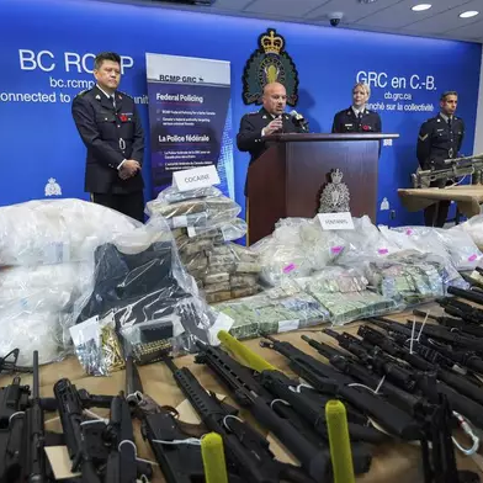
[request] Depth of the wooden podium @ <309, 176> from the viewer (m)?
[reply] 2.72 m
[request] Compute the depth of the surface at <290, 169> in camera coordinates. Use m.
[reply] 2.67 m
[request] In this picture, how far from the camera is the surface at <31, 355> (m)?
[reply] 1.58 m
